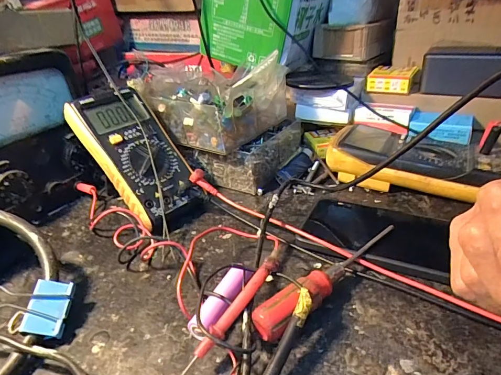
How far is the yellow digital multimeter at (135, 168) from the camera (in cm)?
38.2
